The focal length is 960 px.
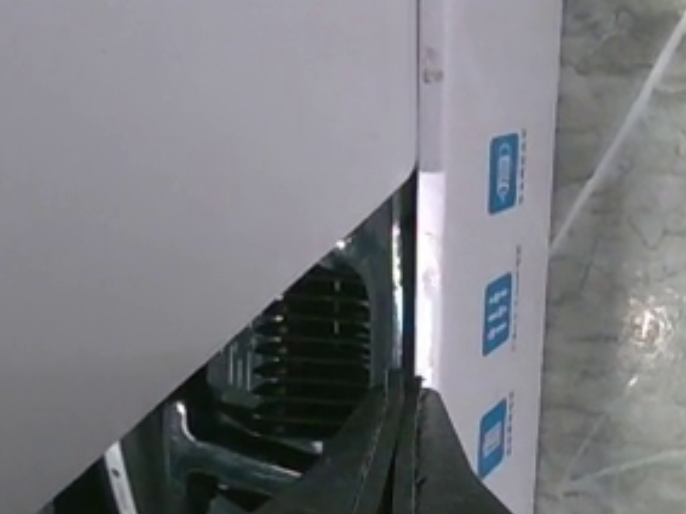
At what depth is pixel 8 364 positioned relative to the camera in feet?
0.368

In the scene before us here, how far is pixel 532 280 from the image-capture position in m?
0.217

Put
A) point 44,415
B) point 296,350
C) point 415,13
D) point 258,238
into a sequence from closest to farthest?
point 44,415
point 258,238
point 415,13
point 296,350

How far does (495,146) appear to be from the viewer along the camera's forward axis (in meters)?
0.191

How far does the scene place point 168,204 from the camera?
12.8 centimetres

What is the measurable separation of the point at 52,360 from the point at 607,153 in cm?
14.1

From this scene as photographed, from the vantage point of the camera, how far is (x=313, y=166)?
0.153 metres

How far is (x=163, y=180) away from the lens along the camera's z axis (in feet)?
0.416

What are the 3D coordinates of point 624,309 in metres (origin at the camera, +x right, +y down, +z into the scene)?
(0.066, 0.012, 0.219)

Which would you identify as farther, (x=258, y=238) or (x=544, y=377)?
(x=544, y=377)

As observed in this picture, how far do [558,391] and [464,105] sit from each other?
8.8cm

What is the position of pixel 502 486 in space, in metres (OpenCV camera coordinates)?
(0.037, 0.053, 0.218)

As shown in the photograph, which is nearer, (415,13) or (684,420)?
(415,13)

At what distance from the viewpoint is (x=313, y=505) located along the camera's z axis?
9.5cm

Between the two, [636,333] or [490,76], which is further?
[636,333]

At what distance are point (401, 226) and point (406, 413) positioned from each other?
5.7 cm

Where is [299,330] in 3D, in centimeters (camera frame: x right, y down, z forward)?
(-0.9, 1.6, 20.9)

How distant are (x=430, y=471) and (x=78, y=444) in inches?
1.84

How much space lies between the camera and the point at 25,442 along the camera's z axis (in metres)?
0.116

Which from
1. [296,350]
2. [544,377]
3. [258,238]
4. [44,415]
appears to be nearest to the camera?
[44,415]

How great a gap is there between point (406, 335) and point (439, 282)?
0.042ft

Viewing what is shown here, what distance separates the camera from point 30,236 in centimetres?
11.2
